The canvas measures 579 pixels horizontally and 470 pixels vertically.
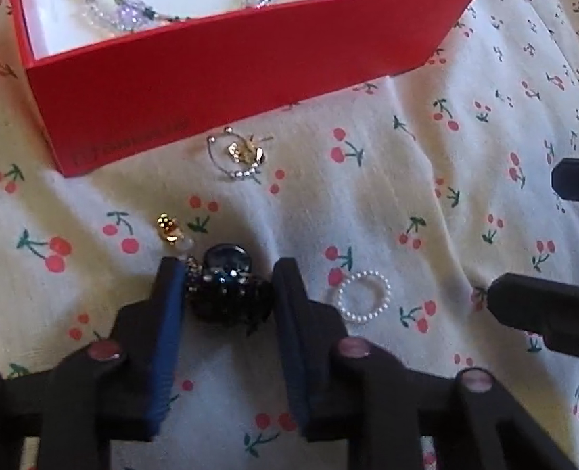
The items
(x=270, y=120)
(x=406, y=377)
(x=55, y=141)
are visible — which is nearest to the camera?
(x=406, y=377)

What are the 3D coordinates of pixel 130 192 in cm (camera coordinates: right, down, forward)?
(-5.2, -1.3, 12.9)

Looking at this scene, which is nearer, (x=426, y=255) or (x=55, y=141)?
(x=55, y=141)

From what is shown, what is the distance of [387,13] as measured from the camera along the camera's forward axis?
129 millimetres

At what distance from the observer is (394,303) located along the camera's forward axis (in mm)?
146

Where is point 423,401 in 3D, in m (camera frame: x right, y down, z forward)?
(0.027, 0.033, 0.075)

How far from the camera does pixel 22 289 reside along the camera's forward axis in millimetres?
107

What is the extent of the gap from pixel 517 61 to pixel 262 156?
0.634 feet

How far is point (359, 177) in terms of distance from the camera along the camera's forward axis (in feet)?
0.509

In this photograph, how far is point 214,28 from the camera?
9.4cm

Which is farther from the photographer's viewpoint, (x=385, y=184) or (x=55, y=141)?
(x=385, y=184)

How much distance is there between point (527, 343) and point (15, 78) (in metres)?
0.229

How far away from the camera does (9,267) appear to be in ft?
0.352

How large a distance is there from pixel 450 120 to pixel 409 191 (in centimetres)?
4.8

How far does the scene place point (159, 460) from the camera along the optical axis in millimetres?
108

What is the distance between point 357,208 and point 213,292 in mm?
64

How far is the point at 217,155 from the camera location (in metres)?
0.140

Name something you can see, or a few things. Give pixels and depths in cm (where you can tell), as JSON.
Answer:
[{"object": "black ring", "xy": [228, 293]}, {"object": "red box", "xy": [243, 59], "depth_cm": 11.3}]
